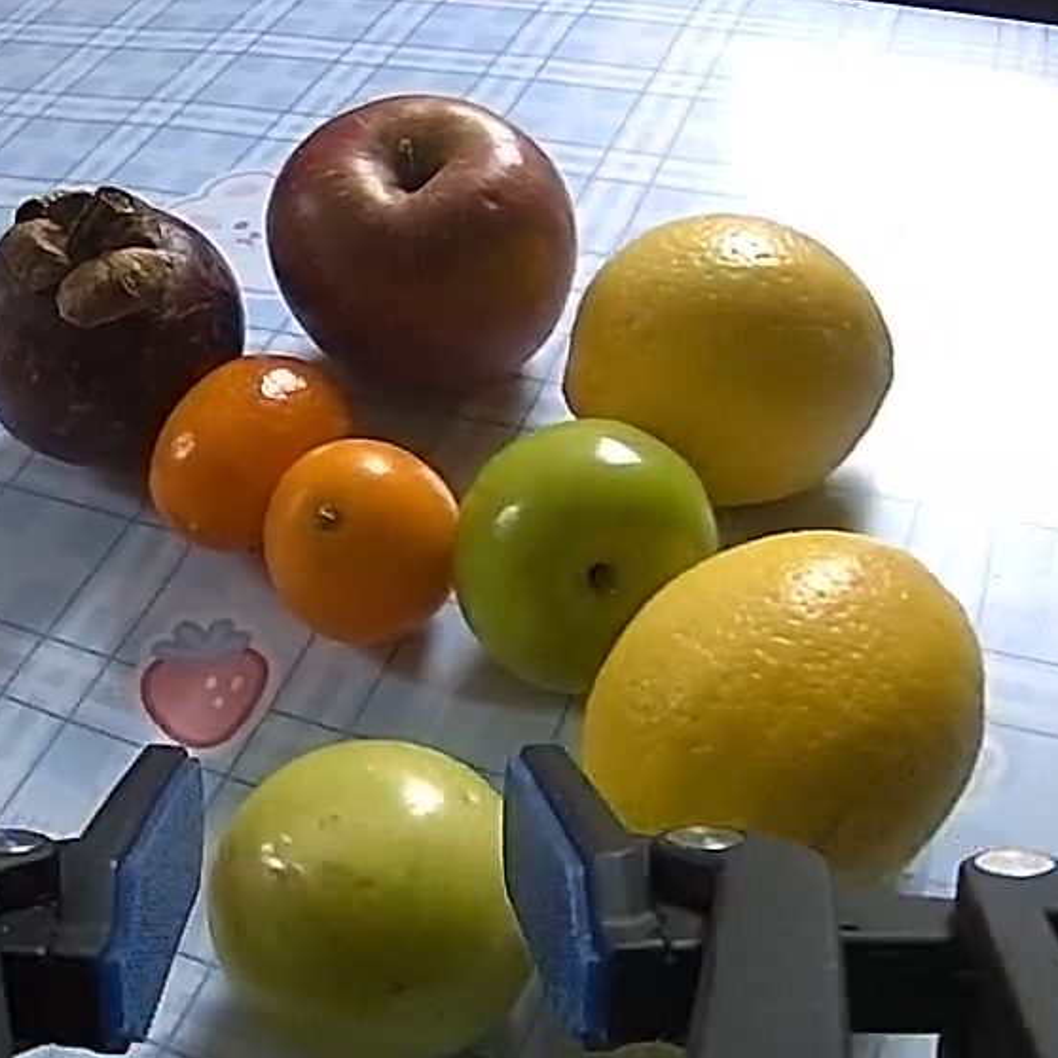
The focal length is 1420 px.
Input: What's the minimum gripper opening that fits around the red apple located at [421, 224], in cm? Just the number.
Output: 6.4
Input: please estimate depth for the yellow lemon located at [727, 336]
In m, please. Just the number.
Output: 0.244
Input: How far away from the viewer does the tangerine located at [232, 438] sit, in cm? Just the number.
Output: 26.8
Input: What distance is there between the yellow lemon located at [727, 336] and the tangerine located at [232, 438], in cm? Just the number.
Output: 9.4
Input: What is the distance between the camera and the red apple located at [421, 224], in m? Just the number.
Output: 0.279
